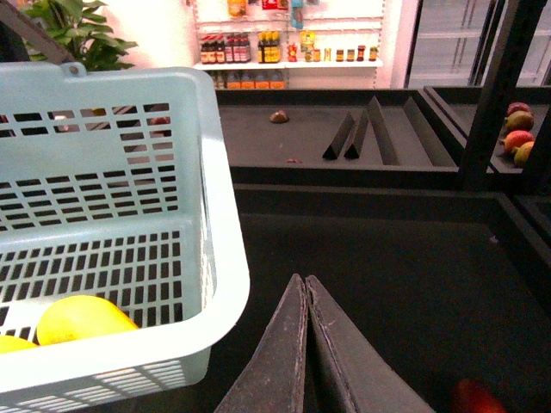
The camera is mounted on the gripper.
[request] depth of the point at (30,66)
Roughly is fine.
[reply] 0.31 meters.
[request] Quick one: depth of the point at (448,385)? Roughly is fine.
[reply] 0.47 meters.
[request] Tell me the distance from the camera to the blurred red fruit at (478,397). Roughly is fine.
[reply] 0.42 meters.
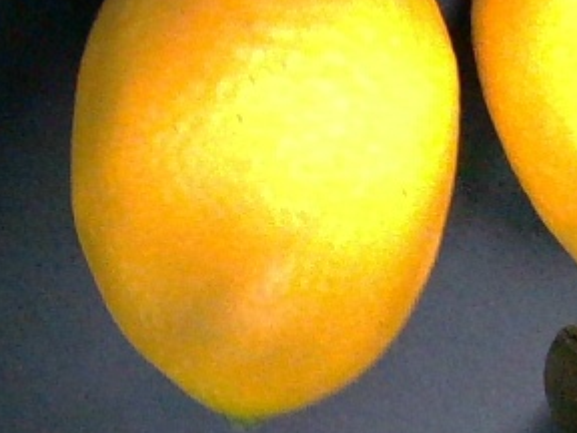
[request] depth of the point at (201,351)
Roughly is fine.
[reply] 0.11 meters.
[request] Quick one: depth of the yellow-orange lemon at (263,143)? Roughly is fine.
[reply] 0.10 meters.
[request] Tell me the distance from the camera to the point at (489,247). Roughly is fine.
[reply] 0.16 meters.
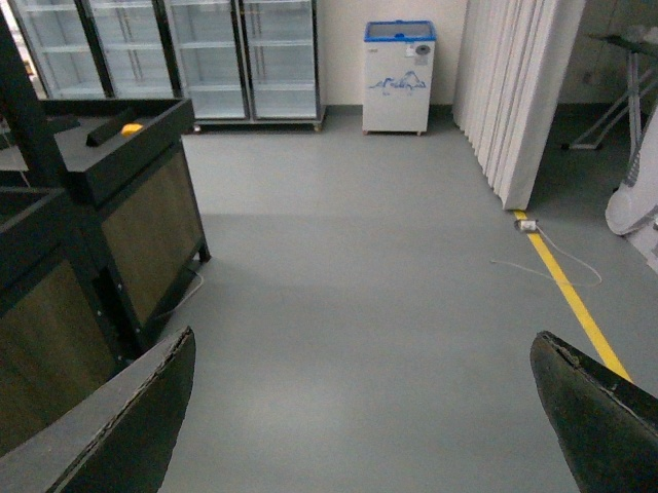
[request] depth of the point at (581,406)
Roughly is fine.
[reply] 0.08 meters.
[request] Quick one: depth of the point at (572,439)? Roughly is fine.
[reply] 0.09 meters.
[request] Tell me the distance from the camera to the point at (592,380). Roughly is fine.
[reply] 0.08 meters.
